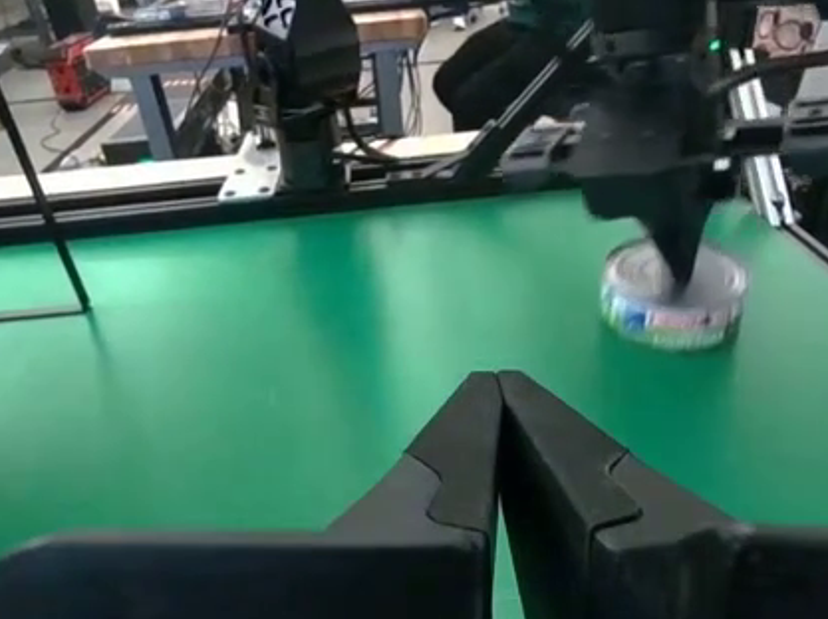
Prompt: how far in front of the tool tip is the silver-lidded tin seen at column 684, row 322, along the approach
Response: Roughly 0.250m

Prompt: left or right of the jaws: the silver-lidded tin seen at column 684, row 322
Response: Right

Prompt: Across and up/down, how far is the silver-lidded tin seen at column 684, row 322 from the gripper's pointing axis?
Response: Right by 0.129m; down by 0.088m

